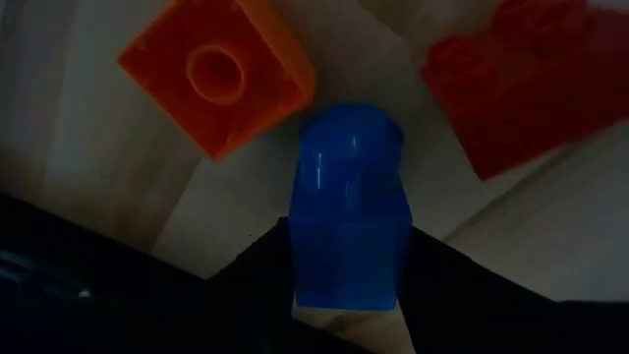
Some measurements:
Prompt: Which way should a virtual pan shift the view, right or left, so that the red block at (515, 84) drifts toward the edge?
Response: left

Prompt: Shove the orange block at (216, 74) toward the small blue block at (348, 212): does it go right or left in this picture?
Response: right

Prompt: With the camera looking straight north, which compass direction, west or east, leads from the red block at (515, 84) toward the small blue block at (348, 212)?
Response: west

